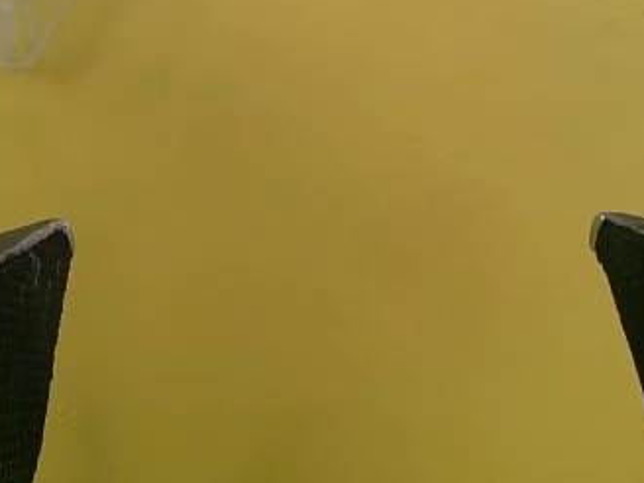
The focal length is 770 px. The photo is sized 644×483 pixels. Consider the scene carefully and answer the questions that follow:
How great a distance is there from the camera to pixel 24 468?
0.270 ft

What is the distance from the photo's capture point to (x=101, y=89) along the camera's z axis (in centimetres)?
18.2

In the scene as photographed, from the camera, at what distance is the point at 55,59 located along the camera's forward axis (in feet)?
0.601

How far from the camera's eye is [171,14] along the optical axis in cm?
20.1

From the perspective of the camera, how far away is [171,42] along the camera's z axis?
0.642ft

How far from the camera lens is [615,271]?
0.101 m

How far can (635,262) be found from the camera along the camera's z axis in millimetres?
95

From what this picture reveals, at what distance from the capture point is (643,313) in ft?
0.309
